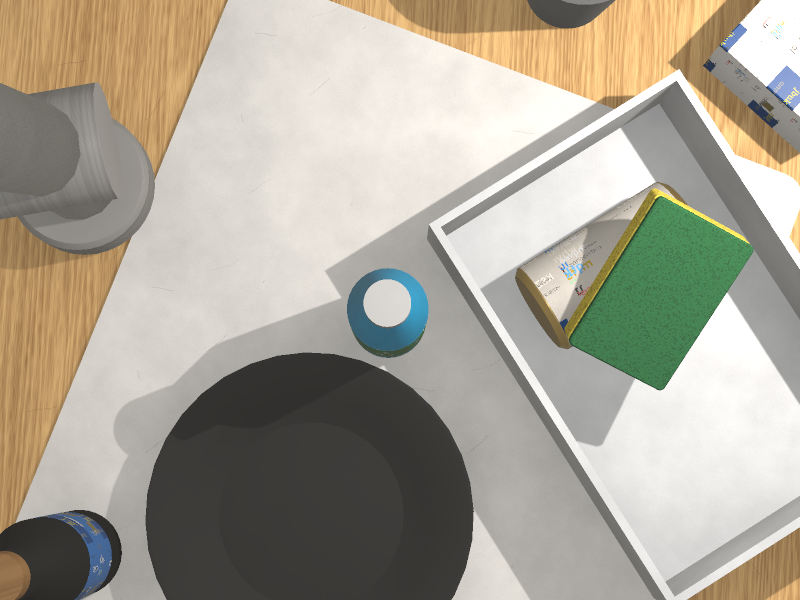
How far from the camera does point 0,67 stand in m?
1.149

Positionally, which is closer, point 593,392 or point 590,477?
point 590,477

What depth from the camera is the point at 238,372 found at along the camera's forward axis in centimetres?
110.2

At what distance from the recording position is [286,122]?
3.751 ft

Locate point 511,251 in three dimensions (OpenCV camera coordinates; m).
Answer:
(0.080, -0.035, 1.132)

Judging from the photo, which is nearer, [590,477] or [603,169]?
[590,477]

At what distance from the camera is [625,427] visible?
3.676 ft

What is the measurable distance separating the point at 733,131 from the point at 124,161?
43.6 cm

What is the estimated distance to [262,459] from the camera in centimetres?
111.7

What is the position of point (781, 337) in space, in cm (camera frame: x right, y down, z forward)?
(27.2, 2.7, 112.7)

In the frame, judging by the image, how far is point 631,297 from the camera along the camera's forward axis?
103.6 centimetres

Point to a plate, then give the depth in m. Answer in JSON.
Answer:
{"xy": [309, 489], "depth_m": 1.115}

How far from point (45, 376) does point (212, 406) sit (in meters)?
0.126

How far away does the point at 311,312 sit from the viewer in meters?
1.131

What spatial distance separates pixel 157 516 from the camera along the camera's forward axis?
1095mm

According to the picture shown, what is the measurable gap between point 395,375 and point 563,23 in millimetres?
278

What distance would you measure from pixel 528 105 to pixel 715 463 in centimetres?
28.8
